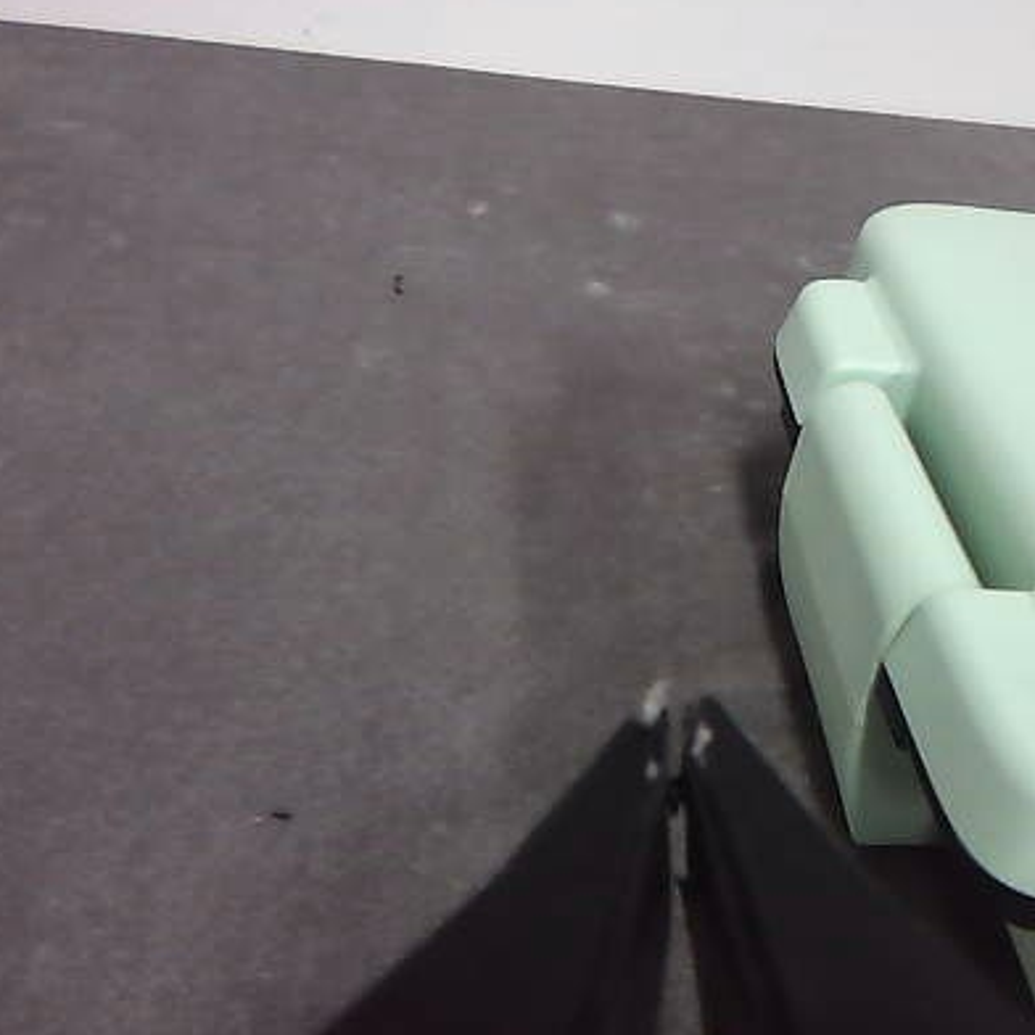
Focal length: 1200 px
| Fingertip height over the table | 11.6 centimetres |
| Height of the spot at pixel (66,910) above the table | 0.0 centimetres |
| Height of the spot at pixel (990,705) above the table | 7.7 centimetres |
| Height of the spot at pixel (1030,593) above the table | 7.7 centimetres |
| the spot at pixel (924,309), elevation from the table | 8.5 centimetres |
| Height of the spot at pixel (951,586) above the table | 7.4 centimetres |
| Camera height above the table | 20.8 centimetres |
